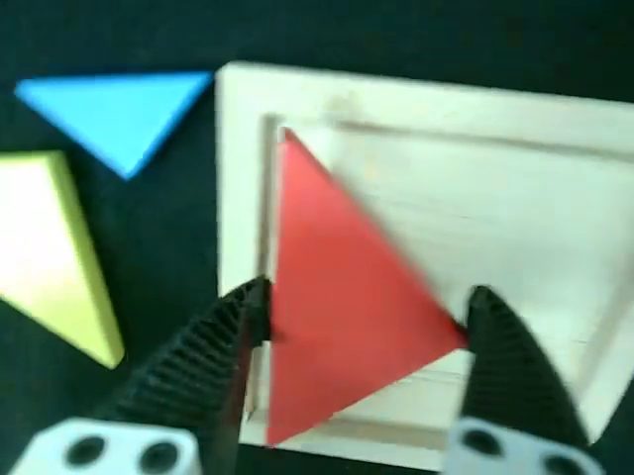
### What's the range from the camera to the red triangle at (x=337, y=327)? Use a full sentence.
From the lens, the red triangle at (x=337, y=327) is about 12.2 centimeters away.

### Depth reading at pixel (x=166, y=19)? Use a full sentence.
The z-distance from the camera to pixel (x=166, y=19) is 11.1 centimeters.

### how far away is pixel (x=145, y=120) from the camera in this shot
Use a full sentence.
The depth of pixel (x=145, y=120) is 12.0 centimeters.

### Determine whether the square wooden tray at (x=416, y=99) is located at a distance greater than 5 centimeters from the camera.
yes

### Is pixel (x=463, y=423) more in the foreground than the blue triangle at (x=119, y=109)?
yes

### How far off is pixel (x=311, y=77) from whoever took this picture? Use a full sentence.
Pixel (x=311, y=77) is at a depth of 11.3 centimeters.

